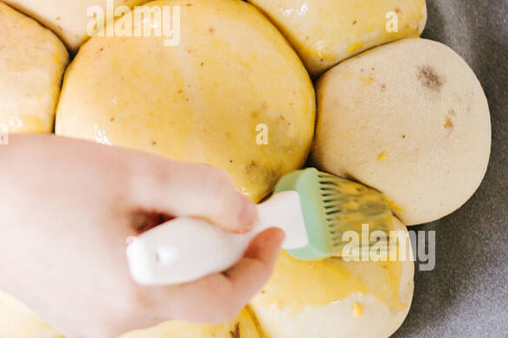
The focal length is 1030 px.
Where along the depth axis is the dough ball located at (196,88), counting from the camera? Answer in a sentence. The z-distance from the camera to the dough ball located at (196,88) is 46.9 centimetres.
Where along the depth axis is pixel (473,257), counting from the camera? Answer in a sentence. The z-distance from the camera to pixel (473,257) is 51.8 centimetres.
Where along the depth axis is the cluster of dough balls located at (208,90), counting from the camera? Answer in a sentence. The z-distance from the camera to the cluster of dough balls located at (208,90) is 46.8 centimetres.
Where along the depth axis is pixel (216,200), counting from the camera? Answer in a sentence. The z-distance from the camera to pixel (216,200) is 33.6 centimetres.
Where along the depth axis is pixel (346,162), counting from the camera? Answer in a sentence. The z-distance from the camera to pixel (346,162) is 47.7 centimetres.
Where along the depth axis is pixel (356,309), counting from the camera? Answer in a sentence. The z-distance from the camera to pixel (356,309) is 47.0 centimetres.
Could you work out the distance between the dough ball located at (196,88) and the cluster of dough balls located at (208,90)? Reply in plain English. Straight-line distance, the dough ball located at (196,88) to the cluster of dough balls located at (208,90): 0.6 centimetres.
